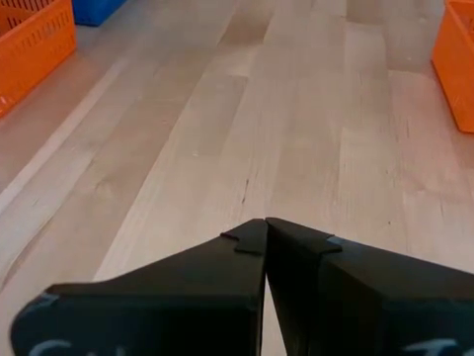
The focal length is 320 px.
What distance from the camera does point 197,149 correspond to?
0.257m

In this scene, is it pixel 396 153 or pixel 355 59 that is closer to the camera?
pixel 396 153

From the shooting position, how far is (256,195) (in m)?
0.231

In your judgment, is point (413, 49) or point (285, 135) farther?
point (413, 49)

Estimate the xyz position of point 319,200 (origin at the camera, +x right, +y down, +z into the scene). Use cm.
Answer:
(5.9, 1.6, 23.0)

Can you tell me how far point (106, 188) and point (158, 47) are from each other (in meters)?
0.196

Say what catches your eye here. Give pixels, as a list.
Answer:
- blue basket (95, 9)

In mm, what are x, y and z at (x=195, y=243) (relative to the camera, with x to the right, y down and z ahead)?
(-27, 42, 205)

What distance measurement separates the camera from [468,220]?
0.730 ft

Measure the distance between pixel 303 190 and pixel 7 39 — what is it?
0.261 metres

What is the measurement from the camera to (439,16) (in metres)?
0.428

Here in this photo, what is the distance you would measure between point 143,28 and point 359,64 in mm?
253

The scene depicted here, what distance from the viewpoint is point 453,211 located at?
0.228 meters

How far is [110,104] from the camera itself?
0.949 feet

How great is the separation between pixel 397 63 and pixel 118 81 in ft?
0.970

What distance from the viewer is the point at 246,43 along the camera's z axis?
14.40 inches

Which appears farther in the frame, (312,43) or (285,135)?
(312,43)

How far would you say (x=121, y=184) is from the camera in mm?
232
